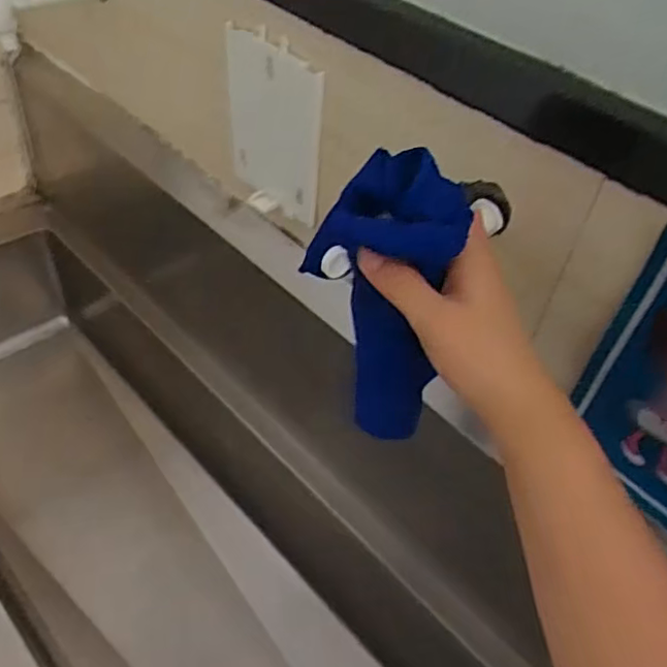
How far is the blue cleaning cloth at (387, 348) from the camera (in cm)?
35.9
